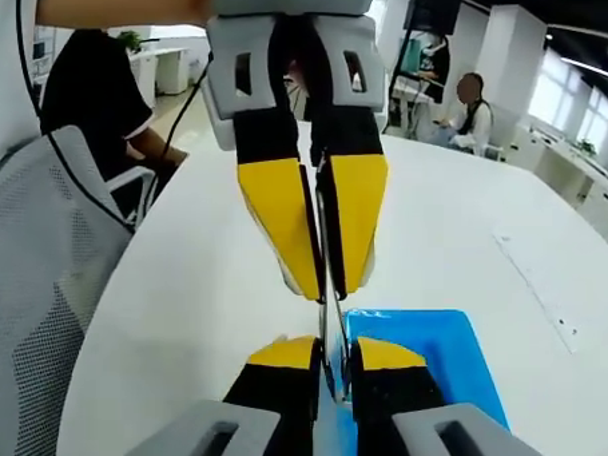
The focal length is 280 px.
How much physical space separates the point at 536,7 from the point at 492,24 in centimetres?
83.9

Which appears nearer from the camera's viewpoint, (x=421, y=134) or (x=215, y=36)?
(x=215, y=36)

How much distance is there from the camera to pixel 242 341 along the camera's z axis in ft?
0.790

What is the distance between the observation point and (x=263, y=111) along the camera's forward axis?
0.095 meters

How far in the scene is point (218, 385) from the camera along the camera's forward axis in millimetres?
202

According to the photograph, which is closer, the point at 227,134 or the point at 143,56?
the point at 227,134

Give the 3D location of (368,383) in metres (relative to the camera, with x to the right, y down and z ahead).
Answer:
(0.018, 0.047, 0.074)

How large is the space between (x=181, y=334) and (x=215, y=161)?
35.7 cm

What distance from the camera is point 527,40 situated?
2382mm

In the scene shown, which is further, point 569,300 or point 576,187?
point 576,187

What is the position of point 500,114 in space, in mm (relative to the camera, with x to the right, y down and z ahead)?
(1742, -1014, 1938)

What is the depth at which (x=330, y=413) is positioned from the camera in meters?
0.195

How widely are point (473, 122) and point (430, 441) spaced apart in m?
2.450

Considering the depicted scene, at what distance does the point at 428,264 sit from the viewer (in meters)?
0.359

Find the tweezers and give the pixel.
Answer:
(326,300)

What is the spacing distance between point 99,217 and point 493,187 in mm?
840

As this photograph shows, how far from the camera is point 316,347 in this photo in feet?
0.317

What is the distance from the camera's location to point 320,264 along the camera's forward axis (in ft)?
0.297
